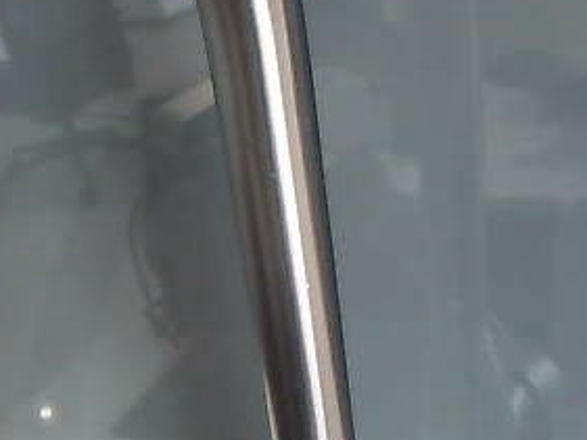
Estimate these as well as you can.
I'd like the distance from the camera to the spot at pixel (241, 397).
36.6cm.

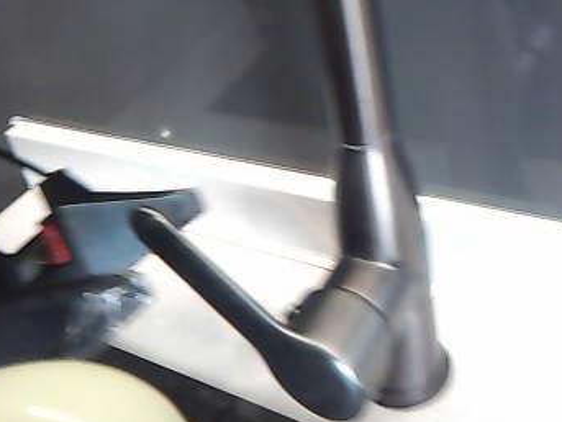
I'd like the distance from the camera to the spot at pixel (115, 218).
30.6cm.

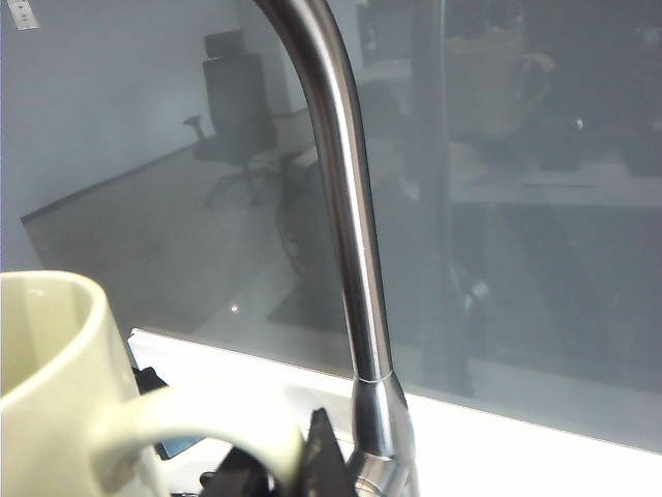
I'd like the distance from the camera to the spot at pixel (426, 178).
29.4cm.

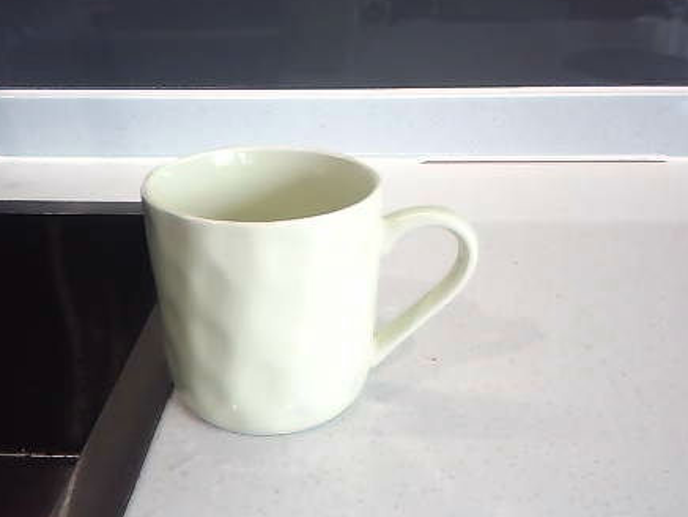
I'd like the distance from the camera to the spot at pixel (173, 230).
23.9cm.

